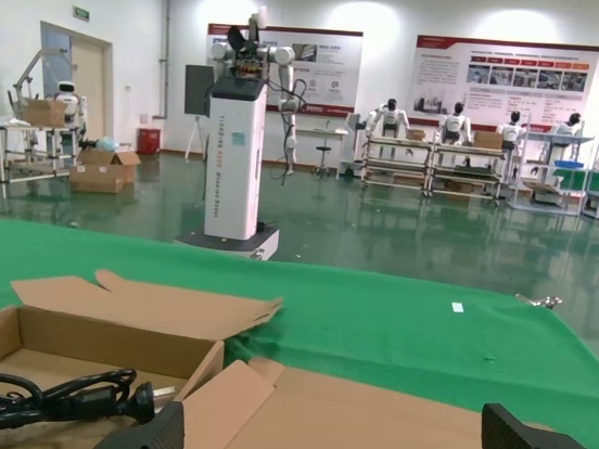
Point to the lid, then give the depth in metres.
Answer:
(364, 424), 0.400 metres

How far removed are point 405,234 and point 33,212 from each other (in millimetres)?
3406

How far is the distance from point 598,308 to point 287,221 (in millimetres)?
2563

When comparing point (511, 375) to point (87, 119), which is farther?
point (87, 119)

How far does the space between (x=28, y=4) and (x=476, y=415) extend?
6305 mm

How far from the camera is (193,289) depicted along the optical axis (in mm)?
686

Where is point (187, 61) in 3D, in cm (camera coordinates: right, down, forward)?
(-180.0, -261.5, 686.3)

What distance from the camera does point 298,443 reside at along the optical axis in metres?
0.362

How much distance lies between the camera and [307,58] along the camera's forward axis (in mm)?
6485

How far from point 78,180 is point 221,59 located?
9.805ft

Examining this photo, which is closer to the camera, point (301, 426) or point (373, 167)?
point (301, 426)

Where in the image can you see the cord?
[50,397]

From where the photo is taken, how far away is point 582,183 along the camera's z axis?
535.6cm

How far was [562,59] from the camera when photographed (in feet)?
19.633

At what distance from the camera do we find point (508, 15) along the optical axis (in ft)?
19.666

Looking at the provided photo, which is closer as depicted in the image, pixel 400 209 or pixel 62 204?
pixel 62 204

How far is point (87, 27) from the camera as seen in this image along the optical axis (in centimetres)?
572.1

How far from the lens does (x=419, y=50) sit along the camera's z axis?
6263 millimetres

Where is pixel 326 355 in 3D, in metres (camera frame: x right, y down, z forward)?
(0.033, 0.164, 0.527)
